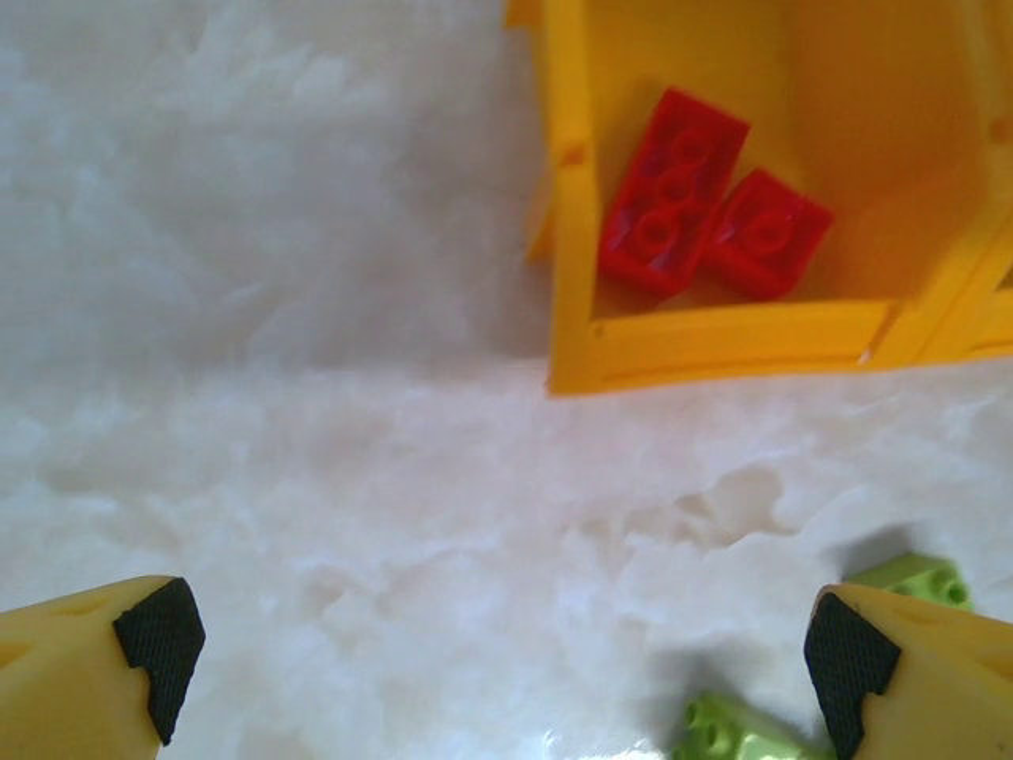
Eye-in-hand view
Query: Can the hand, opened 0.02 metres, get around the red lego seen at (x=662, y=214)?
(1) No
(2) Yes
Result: 1
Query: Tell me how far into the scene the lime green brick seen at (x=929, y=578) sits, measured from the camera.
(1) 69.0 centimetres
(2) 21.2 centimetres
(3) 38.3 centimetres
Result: 2
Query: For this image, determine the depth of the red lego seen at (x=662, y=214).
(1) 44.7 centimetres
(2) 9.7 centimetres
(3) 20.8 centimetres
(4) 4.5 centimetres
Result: 3
